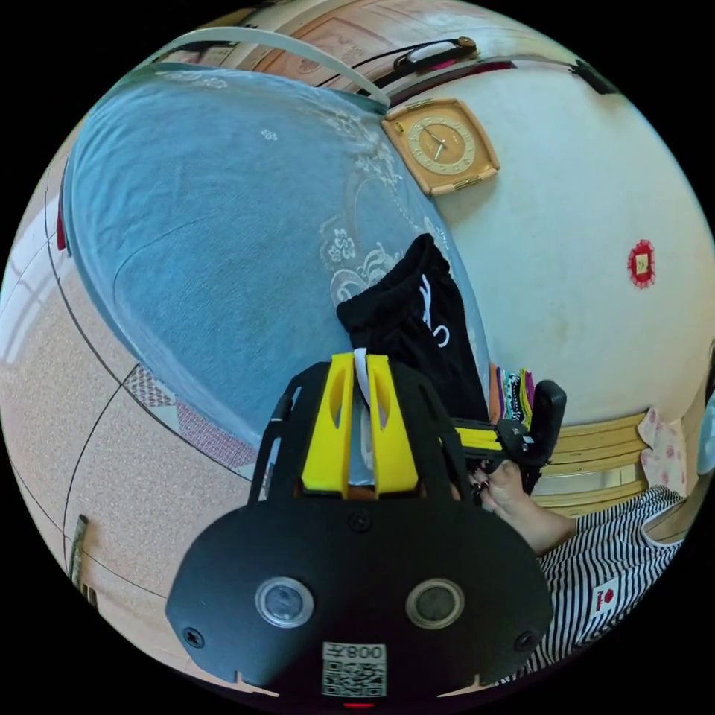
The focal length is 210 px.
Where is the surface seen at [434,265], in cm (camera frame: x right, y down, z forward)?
(30.9, -40.7, 77.8)

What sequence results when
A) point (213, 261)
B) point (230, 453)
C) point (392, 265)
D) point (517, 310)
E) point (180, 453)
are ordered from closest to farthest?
point (213, 261), point (392, 265), point (180, 453), point (230, 453), point (517, 310)

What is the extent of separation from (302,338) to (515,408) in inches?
86.92

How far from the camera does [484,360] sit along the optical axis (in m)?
1.849

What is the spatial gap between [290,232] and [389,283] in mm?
295

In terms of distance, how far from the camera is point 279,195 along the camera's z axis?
1.018 ft

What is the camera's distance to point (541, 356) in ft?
6.259

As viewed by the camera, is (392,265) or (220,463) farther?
(220,463)

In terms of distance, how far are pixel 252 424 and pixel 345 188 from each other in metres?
0.646

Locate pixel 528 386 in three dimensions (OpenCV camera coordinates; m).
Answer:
(1.731, 0.230, 1.736)

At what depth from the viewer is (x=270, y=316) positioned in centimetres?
29.3

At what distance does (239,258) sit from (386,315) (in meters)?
0.329

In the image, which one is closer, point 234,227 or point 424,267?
point 234,227

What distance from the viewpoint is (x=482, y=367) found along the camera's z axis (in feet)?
5.719

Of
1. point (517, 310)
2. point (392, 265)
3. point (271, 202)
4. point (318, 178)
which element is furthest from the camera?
point (517, 310)

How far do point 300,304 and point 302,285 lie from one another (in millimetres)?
38

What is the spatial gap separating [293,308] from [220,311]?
11.7 centimetres

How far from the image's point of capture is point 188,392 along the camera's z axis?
0.737 ft

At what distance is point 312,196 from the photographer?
379 mm

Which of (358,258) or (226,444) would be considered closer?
(358,258)

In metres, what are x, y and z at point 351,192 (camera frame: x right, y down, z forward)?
(-0.025, -0.512, 0.502)

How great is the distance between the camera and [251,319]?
270mm

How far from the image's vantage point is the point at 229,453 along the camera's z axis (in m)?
1.073
